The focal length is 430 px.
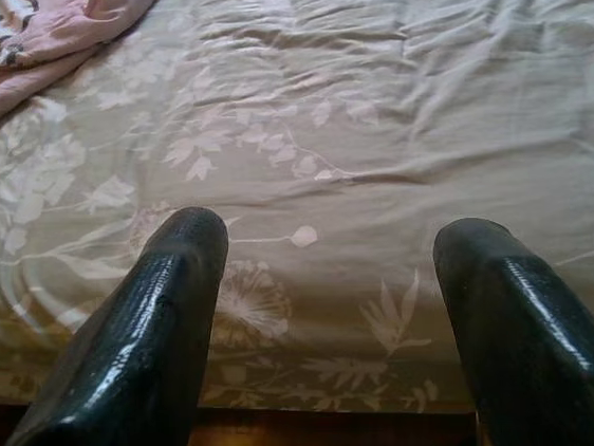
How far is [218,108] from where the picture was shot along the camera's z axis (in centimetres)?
46.8

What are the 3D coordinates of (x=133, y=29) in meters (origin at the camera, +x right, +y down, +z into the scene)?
(-0.232, -0.275, 0.591)

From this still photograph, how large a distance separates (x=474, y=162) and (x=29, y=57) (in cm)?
56.2

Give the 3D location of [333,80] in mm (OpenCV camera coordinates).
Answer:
(38, -153, 450)

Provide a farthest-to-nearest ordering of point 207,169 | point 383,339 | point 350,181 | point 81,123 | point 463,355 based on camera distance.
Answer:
1. point 81,123
2. point 207,169
3. point 350,181
4. point 383,339
5. point 463,355

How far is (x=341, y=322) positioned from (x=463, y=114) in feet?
0.722

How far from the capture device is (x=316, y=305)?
345 millimetres

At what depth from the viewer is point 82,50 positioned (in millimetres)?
566

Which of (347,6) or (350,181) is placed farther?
(347,6)

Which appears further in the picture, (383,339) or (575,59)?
(575,59)

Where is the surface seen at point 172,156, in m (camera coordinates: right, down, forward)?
(-0.132, -0.070, 0.446)

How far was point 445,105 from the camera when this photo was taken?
0.397 metres

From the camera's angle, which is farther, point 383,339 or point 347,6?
point 347,6

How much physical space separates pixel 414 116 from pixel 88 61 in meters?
0.450

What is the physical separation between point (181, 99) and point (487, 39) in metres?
0.341

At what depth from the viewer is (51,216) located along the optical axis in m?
0.440

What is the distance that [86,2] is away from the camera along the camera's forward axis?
1.900 ft

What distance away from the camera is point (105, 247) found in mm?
406

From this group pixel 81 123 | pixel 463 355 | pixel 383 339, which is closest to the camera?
pixel 463 355

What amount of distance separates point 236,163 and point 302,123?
7.9 centimetres

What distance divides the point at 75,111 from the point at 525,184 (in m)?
0.507

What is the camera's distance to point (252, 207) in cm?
38.9

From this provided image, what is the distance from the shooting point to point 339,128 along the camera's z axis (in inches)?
16.26
